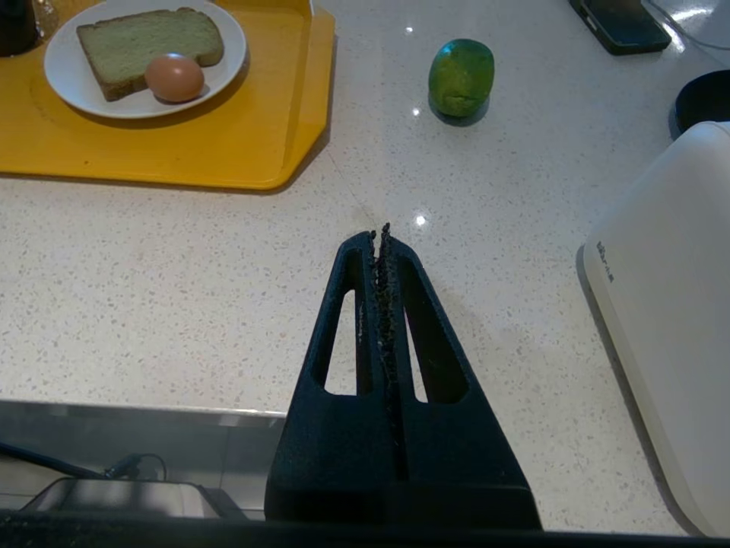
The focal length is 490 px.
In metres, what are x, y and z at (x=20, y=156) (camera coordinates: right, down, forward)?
(-0.313, -0.107, 0.418)

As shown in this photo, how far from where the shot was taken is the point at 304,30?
53.6cm

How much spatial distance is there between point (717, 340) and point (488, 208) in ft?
0.682

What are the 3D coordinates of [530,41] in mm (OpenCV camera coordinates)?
(193, -273, 588)

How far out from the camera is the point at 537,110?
52.8 centimetres

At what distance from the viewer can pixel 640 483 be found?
0.344 m

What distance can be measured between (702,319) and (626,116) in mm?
316

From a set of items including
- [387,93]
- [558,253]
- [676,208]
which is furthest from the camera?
[387,93]

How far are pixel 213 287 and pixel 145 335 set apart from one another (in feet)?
0.200

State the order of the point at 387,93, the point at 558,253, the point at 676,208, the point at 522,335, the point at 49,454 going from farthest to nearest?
the point at 49,454
the point at 387,93
the point at 558,253
the point at 522,335
the point at 676,208

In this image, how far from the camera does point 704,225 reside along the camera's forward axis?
295 millimetres

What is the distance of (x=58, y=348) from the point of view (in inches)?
13.32

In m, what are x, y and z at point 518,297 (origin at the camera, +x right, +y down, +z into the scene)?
(0.124, 0.019, 0.409)

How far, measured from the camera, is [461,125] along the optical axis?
50.5 cm

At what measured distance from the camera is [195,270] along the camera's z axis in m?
0.378

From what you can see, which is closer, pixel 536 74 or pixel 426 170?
pixel 426 170

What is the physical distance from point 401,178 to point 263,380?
0.226 meters

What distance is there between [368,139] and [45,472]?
1066 mm

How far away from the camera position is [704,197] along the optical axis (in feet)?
0.965

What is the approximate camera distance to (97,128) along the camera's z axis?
1.449 ft

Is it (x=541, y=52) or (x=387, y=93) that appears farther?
(x=541, y=52)

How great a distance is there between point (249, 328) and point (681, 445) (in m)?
0.294

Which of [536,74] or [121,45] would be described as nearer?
[121,45]
